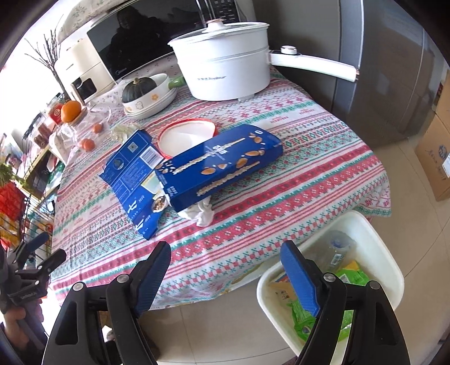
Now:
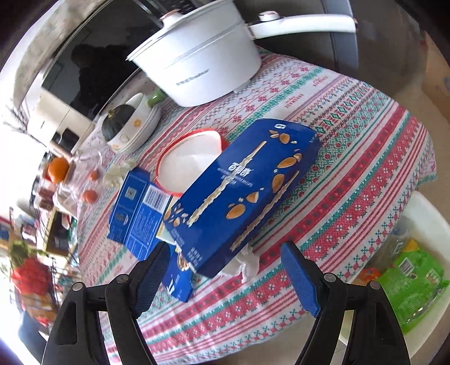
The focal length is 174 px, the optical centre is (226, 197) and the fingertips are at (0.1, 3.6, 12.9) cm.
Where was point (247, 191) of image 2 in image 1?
[220, 162]
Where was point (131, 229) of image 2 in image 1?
[122, 175]
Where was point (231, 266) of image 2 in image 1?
[193, 213]
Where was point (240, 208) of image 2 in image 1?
[211, 170]
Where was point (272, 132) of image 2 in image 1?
[251, 134]
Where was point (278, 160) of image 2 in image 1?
[247, 150]
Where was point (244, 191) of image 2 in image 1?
[218, 161]
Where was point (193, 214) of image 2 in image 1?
[179, 168]
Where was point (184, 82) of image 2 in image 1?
[203, 79]
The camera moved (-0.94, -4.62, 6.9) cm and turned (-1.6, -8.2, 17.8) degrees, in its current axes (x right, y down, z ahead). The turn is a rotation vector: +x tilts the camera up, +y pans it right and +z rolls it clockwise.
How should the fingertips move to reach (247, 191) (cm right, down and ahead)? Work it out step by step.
Match in image 1: (220, 162)
Lens distortion: small
With the camera's turn undone = (220, 162) rotated by (1.6, 8.2, -17.8) degrees = (233, 157)
Shift in y = 157 - 191 = -34 px
Pixels from centre = 157 - 197 = -40 px
Depth = (focal length * move down - pixels from centre * move ahead) / shift = (174 * (-4.62) - (-40) * 6.9) / (-34) = (-803.88 - (-276)) / (-34) = -527.88 / (-34) = 15.5 cm
Right of the camera = (x - centre x) * depth / focal length = (247 - 226) * 15.5 / 174 = 1.9 cm
Down from the camera = (y - centre y) * depth / focal length = (191 - 197) * 15.5 / 174 = -0.5 cm
From the fingertips = (right, down, depth) - fingertips = (1.9, -0.5, 15.5) - (0.1, 3.6, 12.9) = (1.8, -4.1, 2.6) cm
Between the fingers? no
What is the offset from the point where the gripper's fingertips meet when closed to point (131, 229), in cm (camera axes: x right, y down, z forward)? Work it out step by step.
Match in image 1: (122, 175)
Lens distortion: too large to triangulate
Depth: about 24.6 cm
Right of the camera: about -15.2 cm
Down from the camera: about 5.1 cm
From the fingertips = (right, down, depth) - fingertips = (-15.2, 5.1, 24.6) - (0.1, 3.6, 12.9) = (-15.3, 1.5, 11.7) cm
Between the fingers? no
